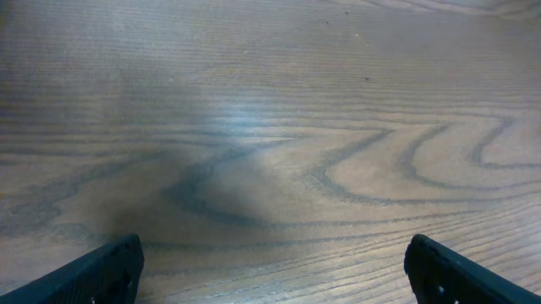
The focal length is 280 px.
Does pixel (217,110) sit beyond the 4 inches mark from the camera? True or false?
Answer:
True.
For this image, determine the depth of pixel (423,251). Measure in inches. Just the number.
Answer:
3.4
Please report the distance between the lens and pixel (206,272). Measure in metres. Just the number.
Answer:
0.183
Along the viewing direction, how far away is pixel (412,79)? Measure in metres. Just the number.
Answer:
0.322
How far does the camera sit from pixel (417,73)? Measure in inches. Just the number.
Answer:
13.0
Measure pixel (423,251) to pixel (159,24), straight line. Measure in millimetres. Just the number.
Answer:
266
